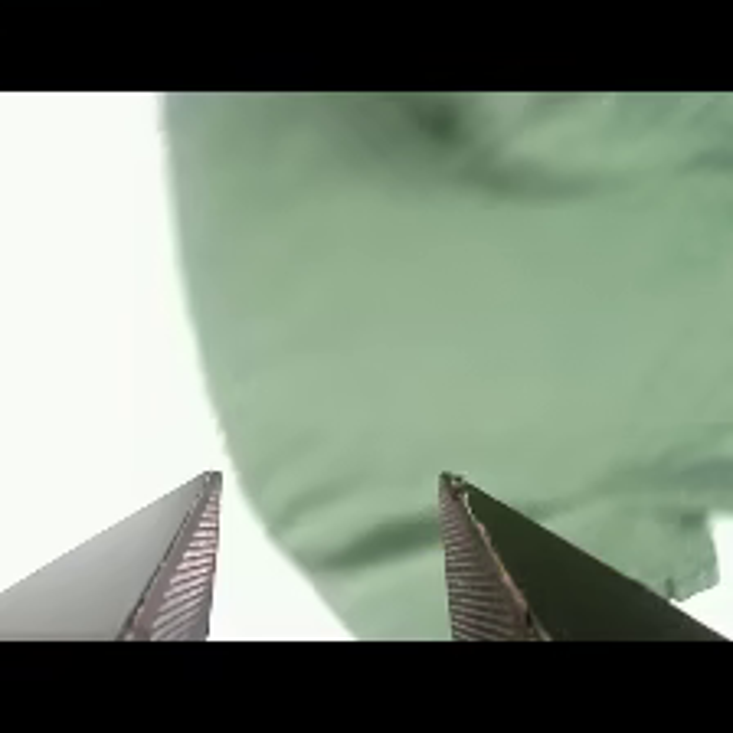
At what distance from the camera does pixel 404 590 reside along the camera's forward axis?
1.112 ft

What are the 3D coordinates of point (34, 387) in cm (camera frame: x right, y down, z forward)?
(-8.7, 0.2, 22.3)

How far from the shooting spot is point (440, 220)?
0.778 feet

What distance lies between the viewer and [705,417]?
34.2cm

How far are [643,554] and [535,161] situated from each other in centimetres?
23.5

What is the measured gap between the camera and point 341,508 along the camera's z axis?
29.5cm

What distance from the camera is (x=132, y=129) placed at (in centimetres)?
19.1

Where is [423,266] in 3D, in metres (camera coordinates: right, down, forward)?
(0.026, -0.035, 0.245)

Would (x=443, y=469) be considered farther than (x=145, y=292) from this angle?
Yes

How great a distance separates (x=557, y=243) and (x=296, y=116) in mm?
103

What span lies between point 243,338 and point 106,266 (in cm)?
4.6

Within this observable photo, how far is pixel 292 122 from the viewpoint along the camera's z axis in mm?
202

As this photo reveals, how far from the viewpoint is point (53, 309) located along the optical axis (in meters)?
0.211

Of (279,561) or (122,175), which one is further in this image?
(279,561)

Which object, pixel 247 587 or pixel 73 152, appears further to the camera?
pixel 247 587

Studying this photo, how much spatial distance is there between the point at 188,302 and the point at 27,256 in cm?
4.4

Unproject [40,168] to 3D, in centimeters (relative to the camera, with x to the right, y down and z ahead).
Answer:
(-7.2, -5.1, 18.9)

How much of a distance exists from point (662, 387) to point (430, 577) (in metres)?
0.126

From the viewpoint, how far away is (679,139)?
25.1cm

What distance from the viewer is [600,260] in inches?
10.58

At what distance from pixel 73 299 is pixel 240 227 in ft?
0.160
